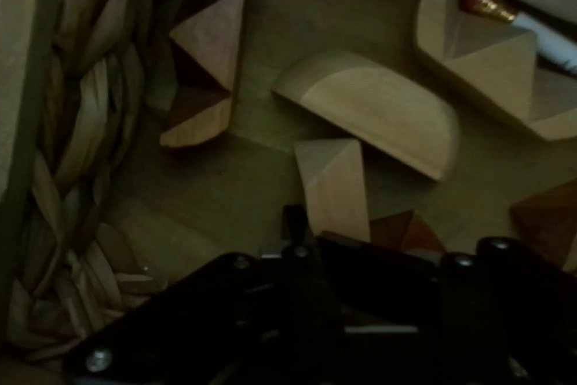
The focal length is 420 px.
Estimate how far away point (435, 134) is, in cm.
14.0
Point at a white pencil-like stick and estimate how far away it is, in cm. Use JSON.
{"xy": [550, 43], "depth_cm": 13.9}
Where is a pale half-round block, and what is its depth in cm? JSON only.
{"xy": [370, 113], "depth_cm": 13.9}
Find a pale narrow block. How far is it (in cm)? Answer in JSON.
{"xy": [334, 193], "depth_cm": 14.1}
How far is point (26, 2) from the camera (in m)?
0.088
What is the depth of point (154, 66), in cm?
16.7
